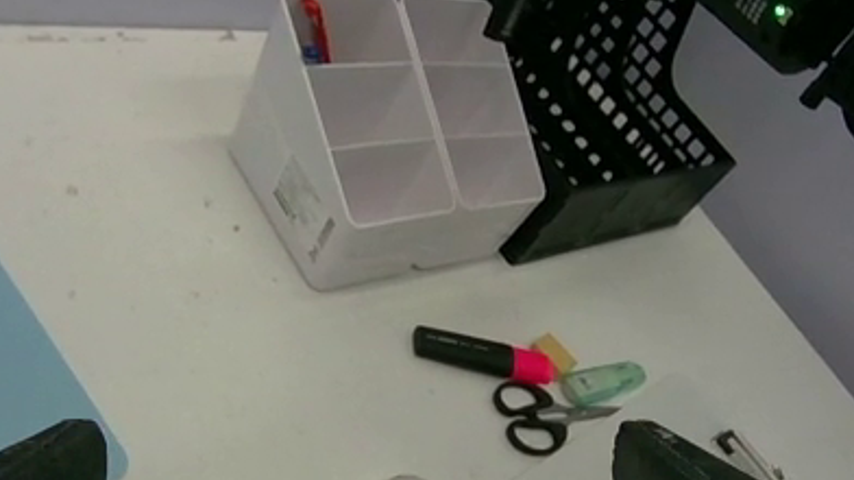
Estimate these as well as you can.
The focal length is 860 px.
Projected onto the approach axis, the distance from the fingertips to the pink highlighter near 449,348 comes to 288 millimeters.
The sideways correction needed to align the end effector with the pink highlighter near 449,348 is 48 millimeters right.
